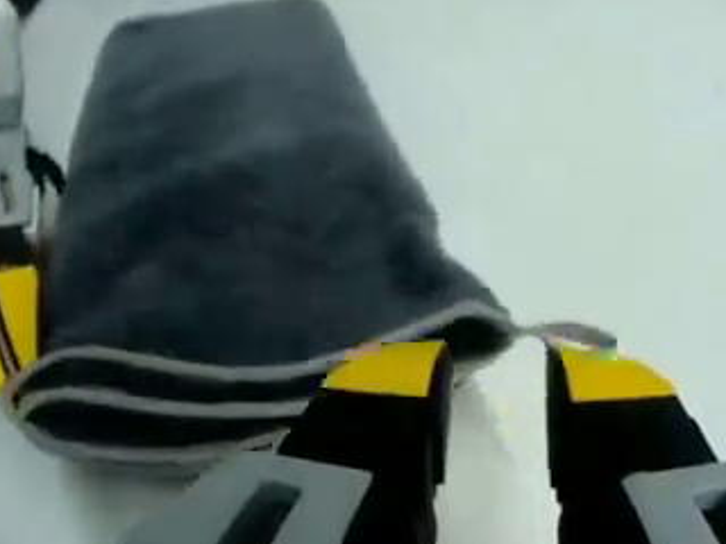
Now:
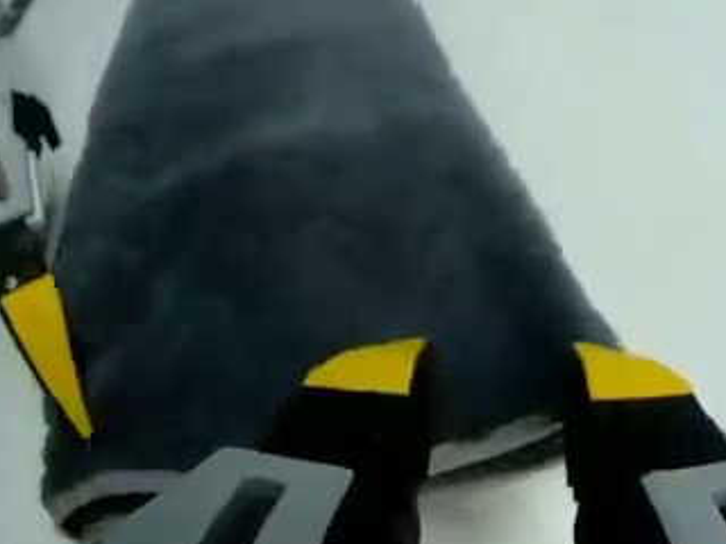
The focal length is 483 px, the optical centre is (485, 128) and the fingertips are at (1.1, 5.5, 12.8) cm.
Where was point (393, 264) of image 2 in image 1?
[311, 256]
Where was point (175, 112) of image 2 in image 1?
[138, 147]
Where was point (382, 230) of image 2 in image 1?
[301, 228]
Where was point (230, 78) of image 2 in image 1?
[182, 115]
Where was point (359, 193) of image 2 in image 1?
[283, 199]
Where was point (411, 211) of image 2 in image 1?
[324, 213]
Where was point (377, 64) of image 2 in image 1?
[303, 94]
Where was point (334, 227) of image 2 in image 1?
[268, 230]
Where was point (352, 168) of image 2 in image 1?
[277, 179]
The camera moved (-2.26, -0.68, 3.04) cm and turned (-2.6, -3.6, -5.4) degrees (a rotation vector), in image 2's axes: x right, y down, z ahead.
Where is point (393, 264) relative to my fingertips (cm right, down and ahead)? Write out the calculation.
Same point in image 1: (311, 256)
Lens distortion: too large to triangulate
Estimated depth: about 14.4 cm
Right of the camera: about -2.9 cm
Down from the camera: about 4.2 cm
From the fingertips = (right, down, depth) - fingertips = (-2.9, 4.2, 14.4) - (1.1, 5.5, 12.8) = (-4.0, -1.3, 1.6) cm
If I closed now, would that point be between the fingertips? no
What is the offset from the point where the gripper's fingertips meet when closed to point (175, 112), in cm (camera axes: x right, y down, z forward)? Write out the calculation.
Same point in image 1: (138, 147)
Lens distortion: too large to triangulate
Estimated depth: about 18.1 cm
Right of the camera: about -13.7 cm
Down from the camera: about -0.7 cm
From the fingertips = (right, down, depth) - fingertips = (-13.7, -0.7, 18.1) - (1.1, 5.5, 12.8) = (-14.8, -6.2, 5.3) cm
If I closed now, would that point be between the fingertips? no
